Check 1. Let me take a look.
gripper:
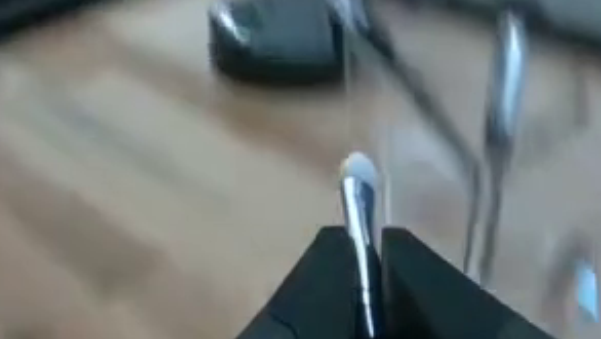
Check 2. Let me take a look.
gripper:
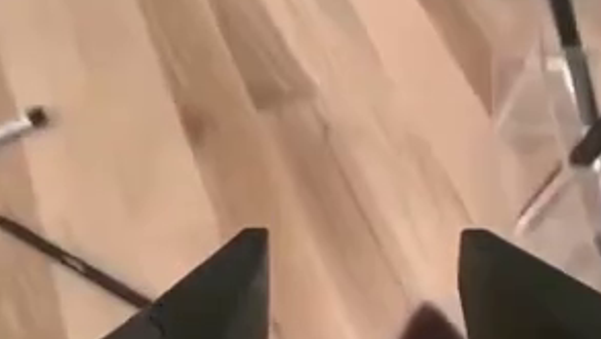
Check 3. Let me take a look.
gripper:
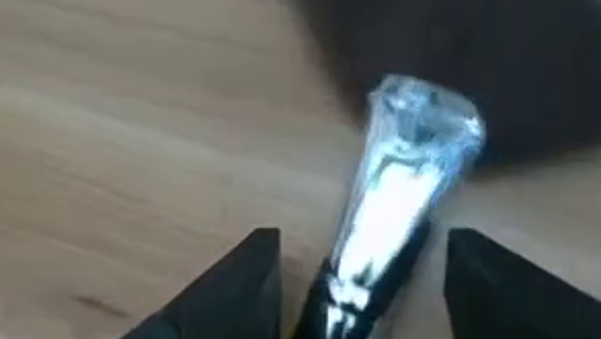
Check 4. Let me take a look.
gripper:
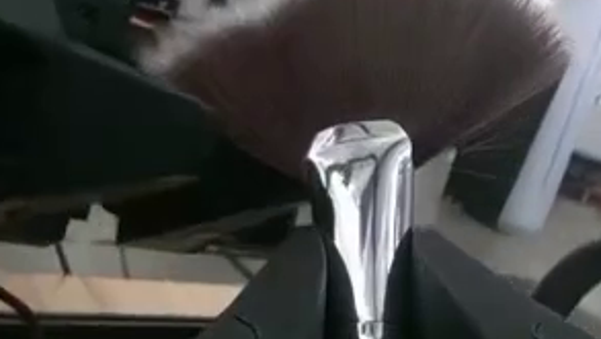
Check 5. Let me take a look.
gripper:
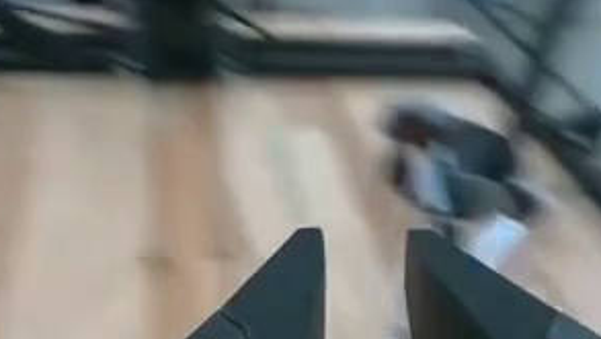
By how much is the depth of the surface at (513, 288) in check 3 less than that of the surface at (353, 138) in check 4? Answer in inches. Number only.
0.8
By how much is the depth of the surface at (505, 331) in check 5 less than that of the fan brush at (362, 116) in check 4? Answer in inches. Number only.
1.5
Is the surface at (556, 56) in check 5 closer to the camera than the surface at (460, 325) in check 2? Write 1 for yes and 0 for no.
0
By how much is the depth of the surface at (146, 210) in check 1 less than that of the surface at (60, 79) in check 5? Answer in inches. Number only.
12.9
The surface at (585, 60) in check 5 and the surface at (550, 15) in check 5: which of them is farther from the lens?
surface at (585, 60) in check 5
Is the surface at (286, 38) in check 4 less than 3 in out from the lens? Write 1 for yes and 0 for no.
0
